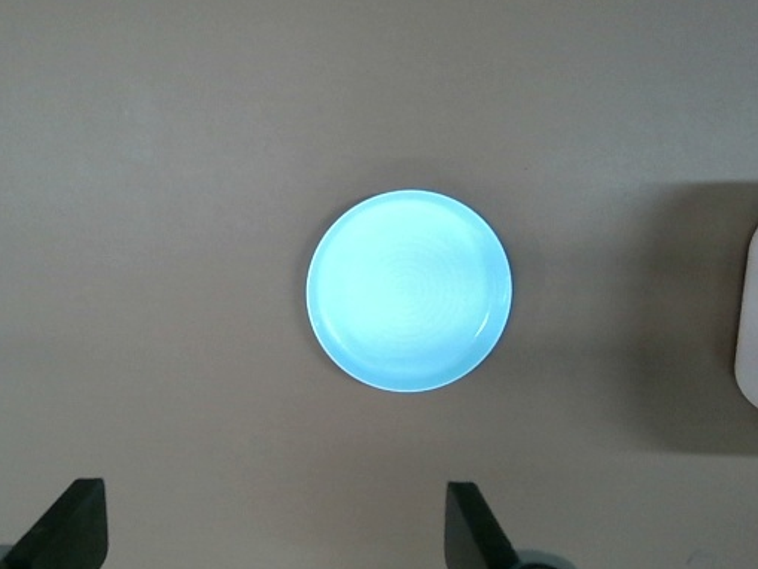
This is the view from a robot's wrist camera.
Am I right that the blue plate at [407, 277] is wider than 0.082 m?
Yes
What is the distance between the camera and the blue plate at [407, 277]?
Estimated at 531 mm.
